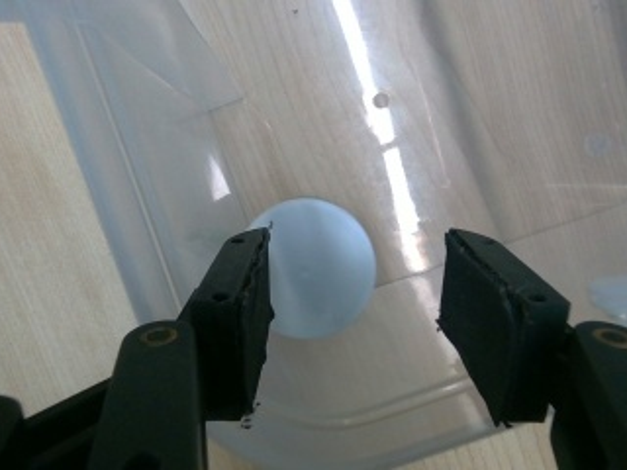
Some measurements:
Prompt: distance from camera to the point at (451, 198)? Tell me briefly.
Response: Approximately 6.9in.

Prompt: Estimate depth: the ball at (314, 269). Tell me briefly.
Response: I'd say 6.4in.

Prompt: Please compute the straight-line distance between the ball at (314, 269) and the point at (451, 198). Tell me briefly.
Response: That's roughly 2.5in.

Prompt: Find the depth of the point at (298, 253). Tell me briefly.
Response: Around 6.4in.

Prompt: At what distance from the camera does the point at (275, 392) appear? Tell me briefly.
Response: It's 7.3in away.

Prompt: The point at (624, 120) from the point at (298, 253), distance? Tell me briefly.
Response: Straight line: 5.7in.

